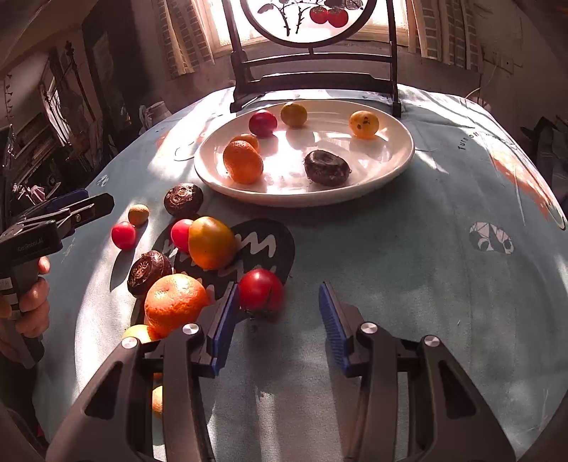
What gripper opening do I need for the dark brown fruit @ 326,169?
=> 0.043 meters
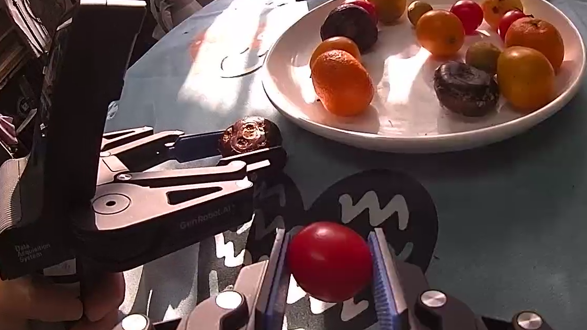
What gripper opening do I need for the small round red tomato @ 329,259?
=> 0.028 meters
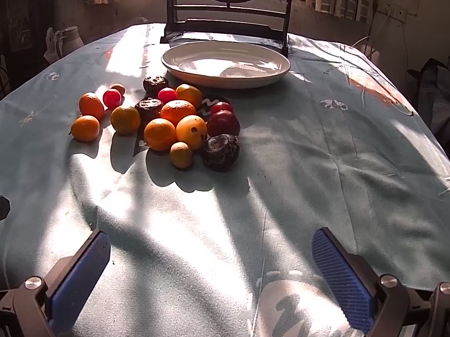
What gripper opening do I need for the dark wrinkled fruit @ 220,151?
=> 0.041 meters
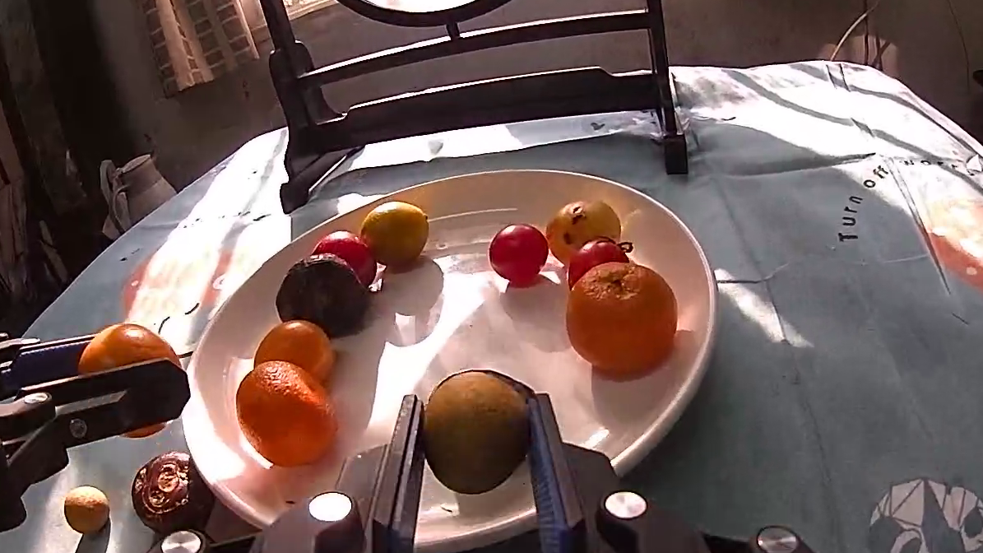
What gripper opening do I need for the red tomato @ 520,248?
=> 0.029 meters
